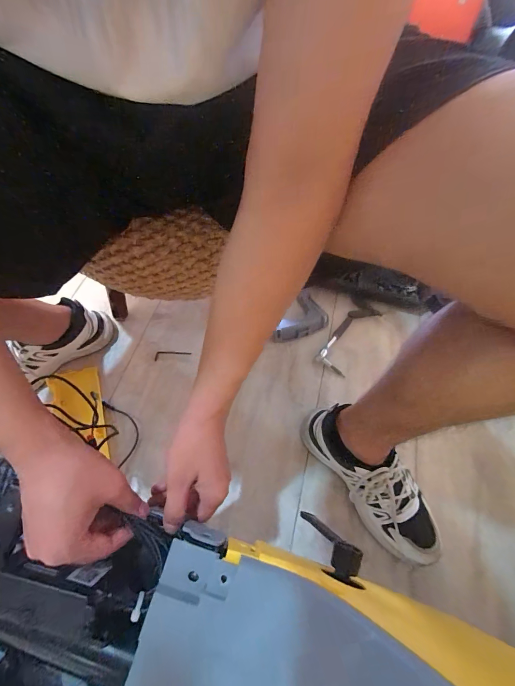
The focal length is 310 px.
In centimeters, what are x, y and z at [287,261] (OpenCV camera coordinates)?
(2.5, -6.7, 25.8)

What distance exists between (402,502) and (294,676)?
1.104 feet

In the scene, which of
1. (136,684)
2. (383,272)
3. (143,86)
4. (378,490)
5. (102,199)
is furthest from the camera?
(383,272)

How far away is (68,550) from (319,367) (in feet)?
1.65

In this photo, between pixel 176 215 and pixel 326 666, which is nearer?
pixel 326 666

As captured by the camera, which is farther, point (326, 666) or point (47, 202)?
point (47, 202)

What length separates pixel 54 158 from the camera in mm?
333

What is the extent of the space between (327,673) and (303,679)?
17 millimetres

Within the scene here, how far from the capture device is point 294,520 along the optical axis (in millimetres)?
529

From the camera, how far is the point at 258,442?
61.5 centimetres

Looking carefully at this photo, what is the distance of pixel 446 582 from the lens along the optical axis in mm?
512

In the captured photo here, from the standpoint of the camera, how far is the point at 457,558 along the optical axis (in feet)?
1.75

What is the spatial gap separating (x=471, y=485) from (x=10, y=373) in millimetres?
741

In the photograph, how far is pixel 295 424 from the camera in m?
0.62

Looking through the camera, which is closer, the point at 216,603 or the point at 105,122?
the point at 216,603

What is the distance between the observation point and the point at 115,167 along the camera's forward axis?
0.36 meters

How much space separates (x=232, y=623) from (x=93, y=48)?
41.4cm

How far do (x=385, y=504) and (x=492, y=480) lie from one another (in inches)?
11.11

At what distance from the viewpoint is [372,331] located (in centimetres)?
70.7

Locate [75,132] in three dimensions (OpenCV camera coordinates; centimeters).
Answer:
(-19.3, -22.3, 32.9)

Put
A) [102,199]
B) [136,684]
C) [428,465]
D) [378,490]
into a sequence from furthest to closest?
[428,465], [378,490], [102,199], [136,684]

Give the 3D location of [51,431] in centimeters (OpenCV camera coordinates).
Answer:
(-17.2, 7.4, 26.1)

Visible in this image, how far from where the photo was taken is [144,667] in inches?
9.77
